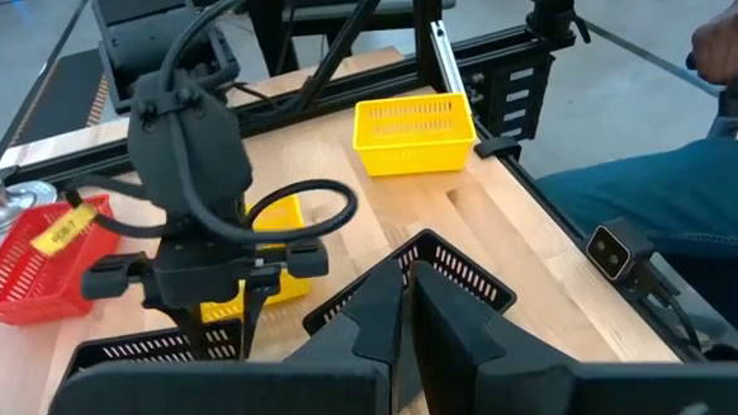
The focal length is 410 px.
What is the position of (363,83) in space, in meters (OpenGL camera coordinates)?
(-0.010, 0.217, -0.721)

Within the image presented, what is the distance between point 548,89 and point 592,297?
217.4 centimetres

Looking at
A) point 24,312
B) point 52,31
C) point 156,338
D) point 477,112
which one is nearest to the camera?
point 156,338

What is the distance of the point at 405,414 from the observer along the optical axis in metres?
0.343

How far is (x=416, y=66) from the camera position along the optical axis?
28.27 inches

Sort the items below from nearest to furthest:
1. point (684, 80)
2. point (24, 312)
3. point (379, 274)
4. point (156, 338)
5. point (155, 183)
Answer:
point (379, 274)
point (155, 183)
point (156, 338)
point (24, 312)
point (684, 80)

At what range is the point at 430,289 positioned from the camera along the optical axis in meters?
0.085

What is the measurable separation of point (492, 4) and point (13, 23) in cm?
470.6

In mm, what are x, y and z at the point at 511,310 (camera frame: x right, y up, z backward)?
(139, -100, -399)

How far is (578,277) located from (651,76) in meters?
2.426

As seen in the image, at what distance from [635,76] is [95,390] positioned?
281.3 centimetres

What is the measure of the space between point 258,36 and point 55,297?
69.5cm

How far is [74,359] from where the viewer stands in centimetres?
35.1

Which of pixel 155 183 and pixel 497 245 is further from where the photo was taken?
pixel 497 245

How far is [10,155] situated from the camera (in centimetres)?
70.5

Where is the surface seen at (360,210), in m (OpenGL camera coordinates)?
(-0.010, -0.003, -0.520)

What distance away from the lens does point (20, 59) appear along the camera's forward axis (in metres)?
3.423

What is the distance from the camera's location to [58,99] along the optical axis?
110.66 inches

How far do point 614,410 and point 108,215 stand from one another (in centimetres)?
58.2

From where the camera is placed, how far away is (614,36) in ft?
8.695

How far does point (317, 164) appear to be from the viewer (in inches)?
23.47

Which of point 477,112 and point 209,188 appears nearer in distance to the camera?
point 209,188
